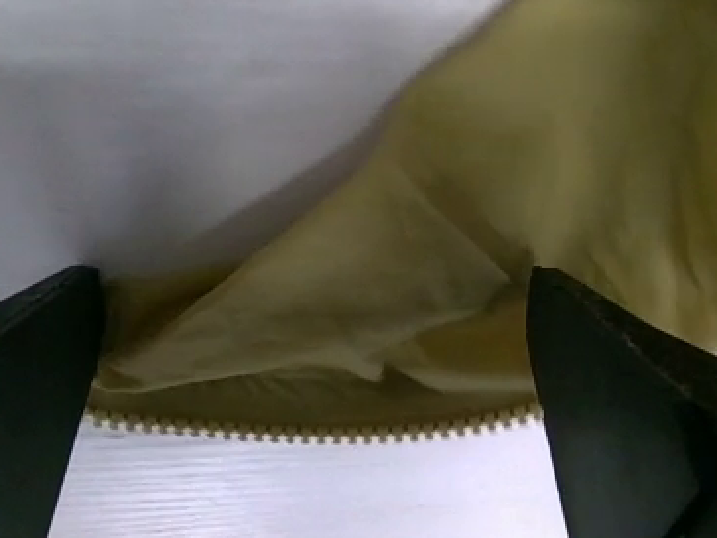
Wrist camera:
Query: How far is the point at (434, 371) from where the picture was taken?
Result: Around 16.2 cm.
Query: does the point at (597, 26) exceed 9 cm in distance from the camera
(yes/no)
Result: Yes.
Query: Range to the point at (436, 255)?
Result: Around 14.8 cm.
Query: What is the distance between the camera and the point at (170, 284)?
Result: Around 15.0 cm.
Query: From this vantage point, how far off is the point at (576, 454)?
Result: Around 12.2 cm.
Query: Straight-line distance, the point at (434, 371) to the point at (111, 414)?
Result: Around 6.7 cm.
